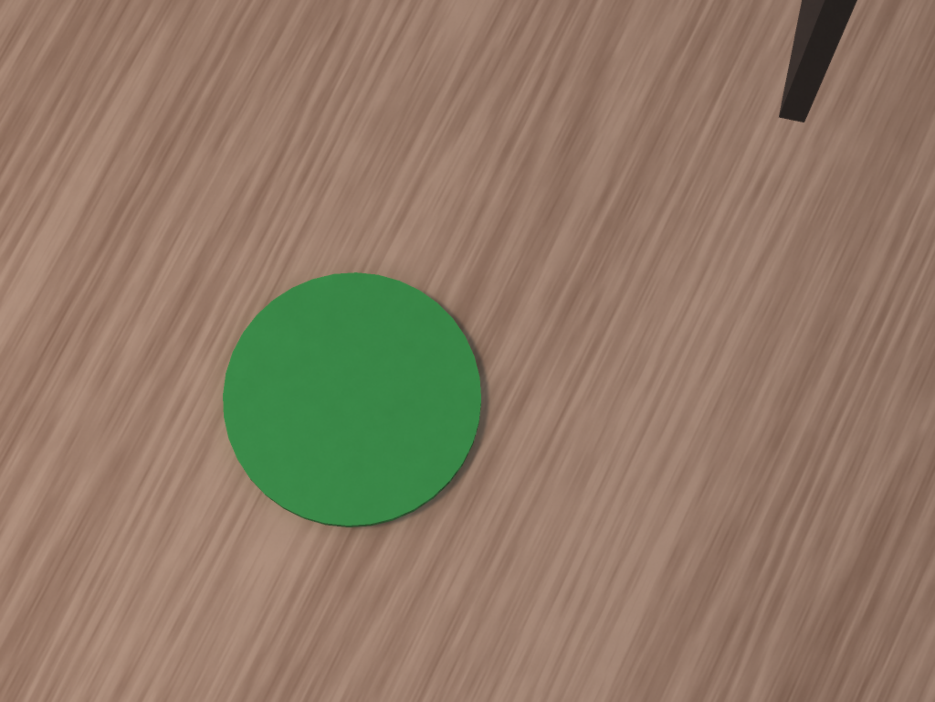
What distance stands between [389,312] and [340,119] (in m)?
0.073

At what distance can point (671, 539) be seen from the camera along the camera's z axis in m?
0.713

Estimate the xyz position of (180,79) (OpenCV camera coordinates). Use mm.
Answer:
(-102, -96, 752)

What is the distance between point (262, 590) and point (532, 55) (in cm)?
21.1

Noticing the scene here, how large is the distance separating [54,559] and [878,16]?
34.4 centimetres

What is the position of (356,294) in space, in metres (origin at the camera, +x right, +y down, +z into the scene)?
(-0.038, -0.019, 0.729)

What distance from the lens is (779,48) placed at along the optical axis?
0.754 m

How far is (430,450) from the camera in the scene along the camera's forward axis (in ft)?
2.350

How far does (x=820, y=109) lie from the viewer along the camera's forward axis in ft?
2.455

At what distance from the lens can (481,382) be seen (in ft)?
2.381

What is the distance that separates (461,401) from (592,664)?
98 millimetres

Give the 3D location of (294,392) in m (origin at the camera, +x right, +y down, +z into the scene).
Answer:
(-0.059, 0.014, 0.721)

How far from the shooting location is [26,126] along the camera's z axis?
74.9cm

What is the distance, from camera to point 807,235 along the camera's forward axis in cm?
73.7

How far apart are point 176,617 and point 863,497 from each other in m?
0.233

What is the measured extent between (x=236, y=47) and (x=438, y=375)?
140 mm

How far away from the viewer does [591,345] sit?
729 mm

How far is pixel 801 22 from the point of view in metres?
0.637
